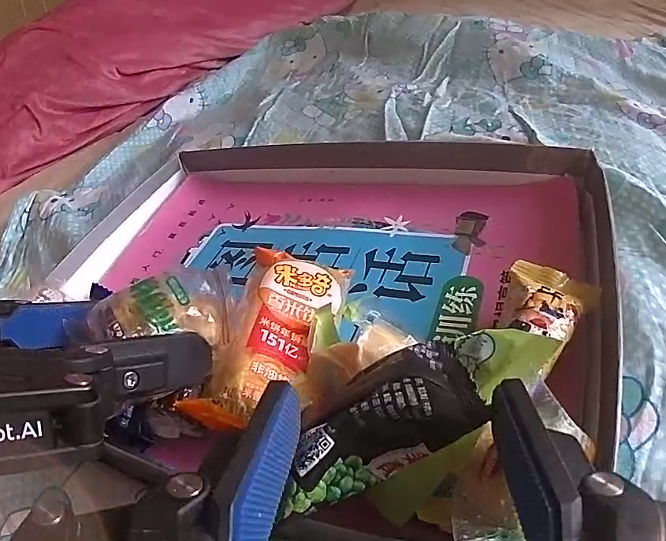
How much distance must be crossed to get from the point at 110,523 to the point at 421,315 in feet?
0.550

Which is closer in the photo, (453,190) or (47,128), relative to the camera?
(453,190)

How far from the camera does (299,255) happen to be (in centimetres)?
27.1

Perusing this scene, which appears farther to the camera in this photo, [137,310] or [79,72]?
[79,72]

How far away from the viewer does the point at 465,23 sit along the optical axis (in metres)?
0.514

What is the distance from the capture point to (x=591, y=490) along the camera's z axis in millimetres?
67

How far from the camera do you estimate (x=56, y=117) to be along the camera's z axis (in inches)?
22.79

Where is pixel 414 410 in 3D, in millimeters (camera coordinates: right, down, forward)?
(21, 38, 125)

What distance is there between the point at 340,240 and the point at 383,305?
0.061 m

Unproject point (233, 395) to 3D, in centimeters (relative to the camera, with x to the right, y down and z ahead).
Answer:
(-3.6, 4.4, 16.5)

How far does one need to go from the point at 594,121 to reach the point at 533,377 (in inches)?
12.28

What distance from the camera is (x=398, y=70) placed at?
0.510 metres

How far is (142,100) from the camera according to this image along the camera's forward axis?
2.155ft

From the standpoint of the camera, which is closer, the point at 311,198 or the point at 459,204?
the point at 459,204

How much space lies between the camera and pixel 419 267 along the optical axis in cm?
24.2

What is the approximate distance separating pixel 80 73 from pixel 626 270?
70.2cm

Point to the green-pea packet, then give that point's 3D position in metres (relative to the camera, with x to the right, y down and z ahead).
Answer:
[381,433], at (0.013, 0.045, 0.127)

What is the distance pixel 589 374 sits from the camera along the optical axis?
16.1cm
